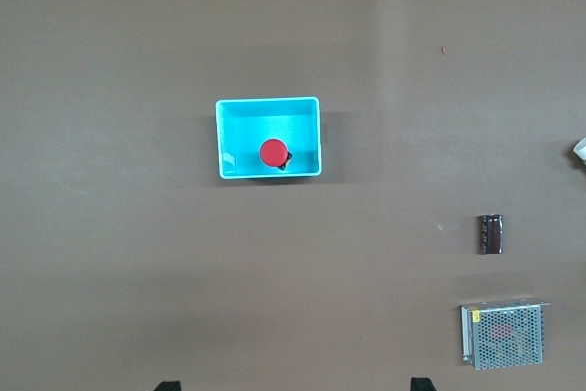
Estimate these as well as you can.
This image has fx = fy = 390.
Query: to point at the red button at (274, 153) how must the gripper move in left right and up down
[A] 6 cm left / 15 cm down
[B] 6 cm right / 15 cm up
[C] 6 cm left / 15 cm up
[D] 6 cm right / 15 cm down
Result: [C] 6 cm left / 15 cm up
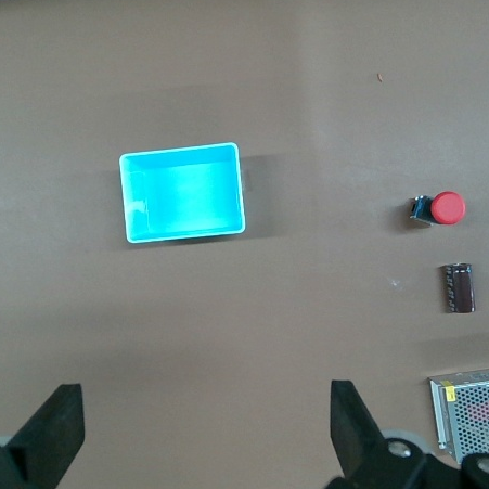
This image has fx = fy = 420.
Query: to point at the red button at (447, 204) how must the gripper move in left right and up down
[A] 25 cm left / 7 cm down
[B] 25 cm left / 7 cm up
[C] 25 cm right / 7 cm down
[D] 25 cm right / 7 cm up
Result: [D] 25 cm right / 7 cm up
